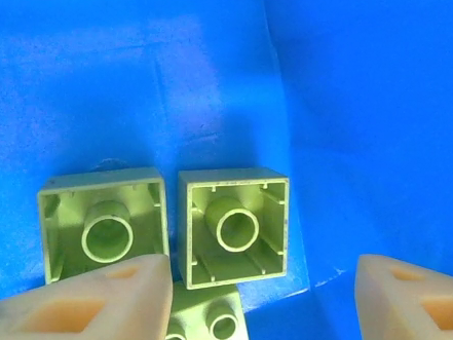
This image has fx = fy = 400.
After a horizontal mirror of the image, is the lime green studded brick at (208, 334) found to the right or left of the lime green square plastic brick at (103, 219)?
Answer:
Left.
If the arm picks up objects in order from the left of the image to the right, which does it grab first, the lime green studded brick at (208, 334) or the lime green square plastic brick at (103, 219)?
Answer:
The lime green square plastic brick.
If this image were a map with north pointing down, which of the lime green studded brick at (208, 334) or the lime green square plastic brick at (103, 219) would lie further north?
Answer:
The lime green studded brick.
